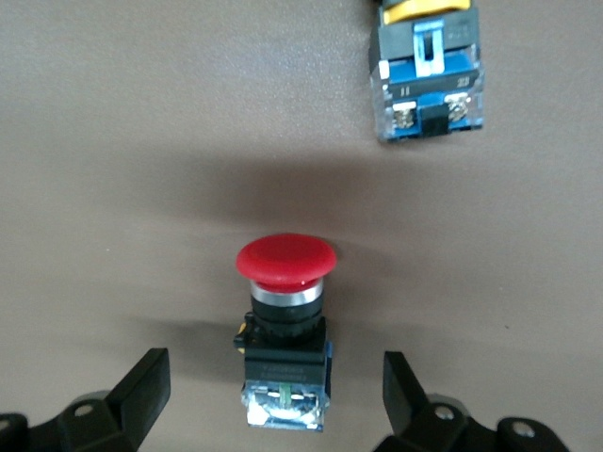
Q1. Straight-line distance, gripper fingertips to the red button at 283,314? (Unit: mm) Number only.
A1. 38

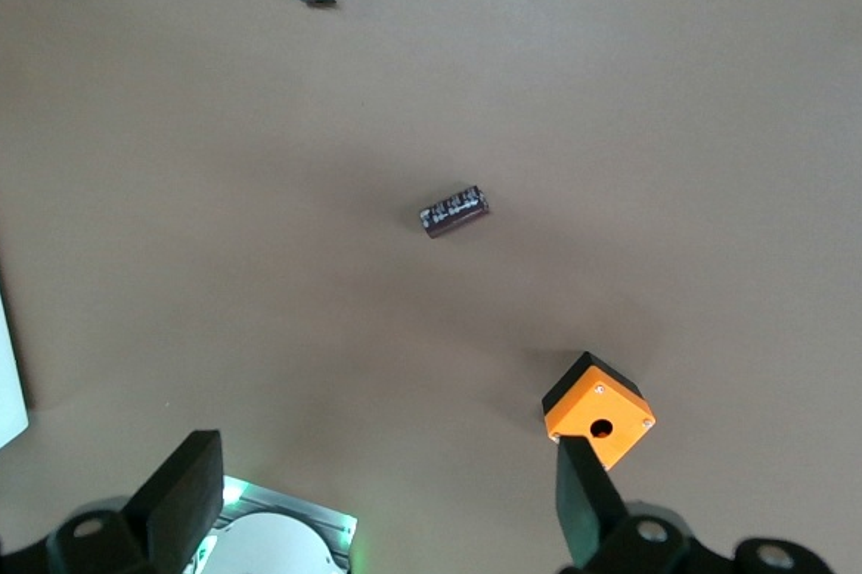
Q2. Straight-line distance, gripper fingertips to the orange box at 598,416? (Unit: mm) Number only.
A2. 428

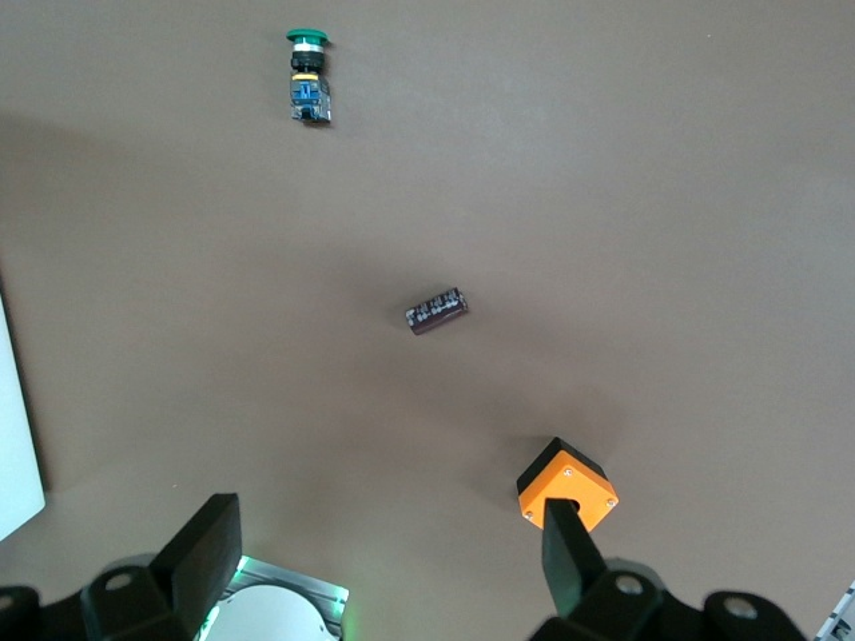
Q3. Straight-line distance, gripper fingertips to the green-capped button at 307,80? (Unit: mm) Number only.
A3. 434

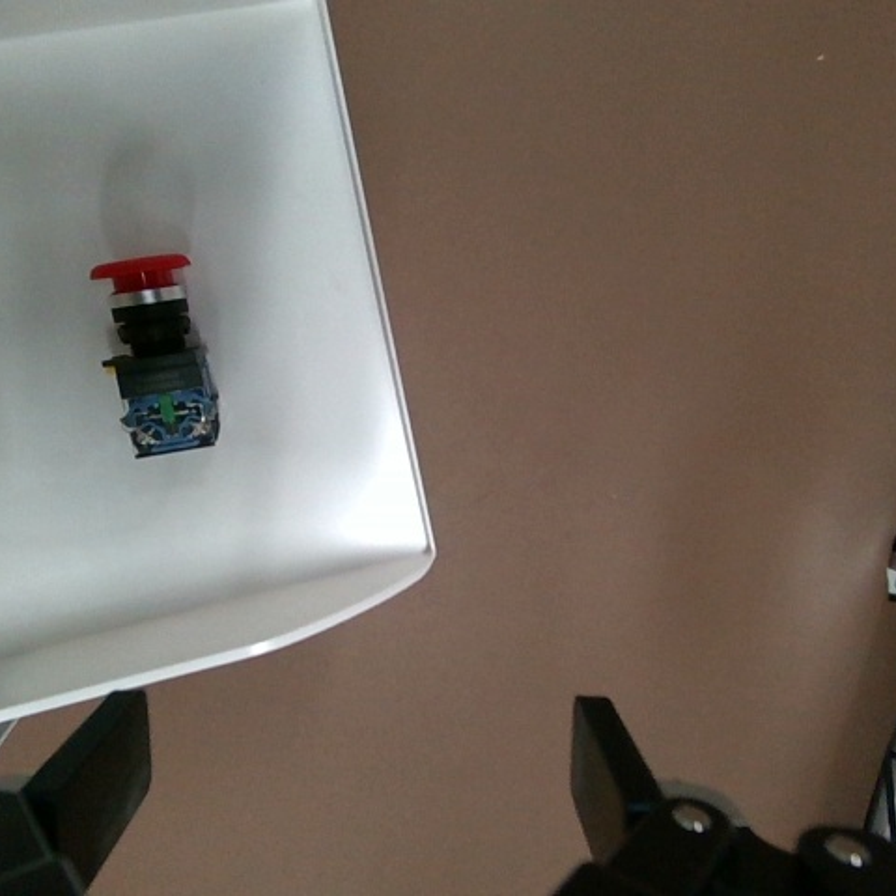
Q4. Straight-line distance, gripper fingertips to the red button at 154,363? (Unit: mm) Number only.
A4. 196

